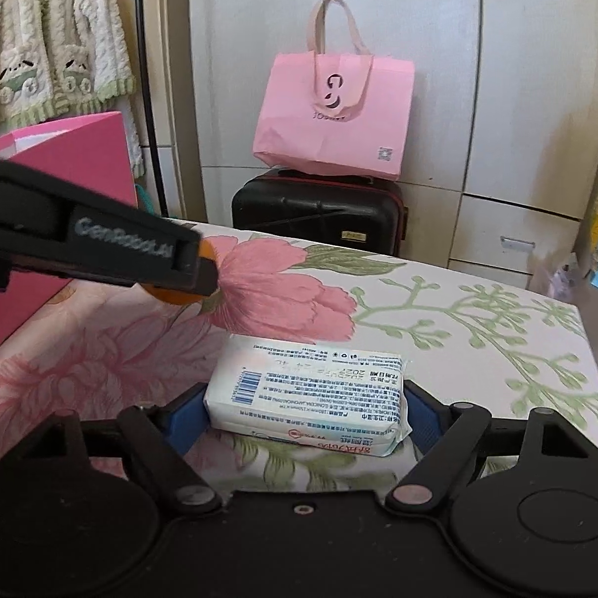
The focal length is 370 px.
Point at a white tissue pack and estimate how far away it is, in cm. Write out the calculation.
Position in the image: (342, 400)
Endpoints: (210, 379), (406, 408)
Span in pixels = √((406 - 210)² + (408 - 379)²) = 198 px
True span ≈ 7.1 cm
Distance = focal length × true span / span in pixels = 370 × 7.1 / 198 = 13.3 cm
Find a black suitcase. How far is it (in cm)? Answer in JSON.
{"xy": [353, 212], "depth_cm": 69.1}
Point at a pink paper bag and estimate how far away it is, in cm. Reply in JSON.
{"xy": [334, 113], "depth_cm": 67.4}
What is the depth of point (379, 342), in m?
0.201
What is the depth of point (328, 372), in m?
0.132
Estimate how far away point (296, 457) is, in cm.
14.5
